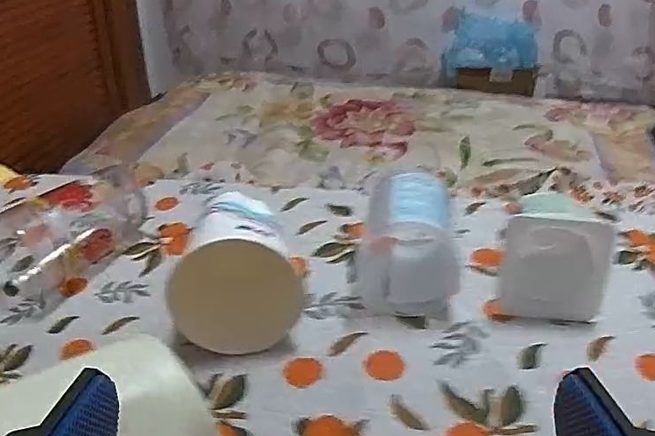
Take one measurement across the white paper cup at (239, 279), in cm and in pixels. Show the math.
Actual size ≈ 6.7 cm
Edge pixels: (187, 252), (302, 313)
Apparent size = √((302 - 187)² + (313 - 252)²) = 130 px
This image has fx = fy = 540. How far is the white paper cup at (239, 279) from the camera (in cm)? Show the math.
Depth = focal length · actual size / apparent size = 540 · 6.7 / 130 = 27.8 cm
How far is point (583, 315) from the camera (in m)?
0.28
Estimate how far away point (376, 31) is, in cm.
209.5
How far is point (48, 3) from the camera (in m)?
1.07
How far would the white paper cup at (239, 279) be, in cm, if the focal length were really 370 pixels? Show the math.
Depth = focal length · actual size / apparent size = 370 · 6.7 / 130 = 19.1 cm
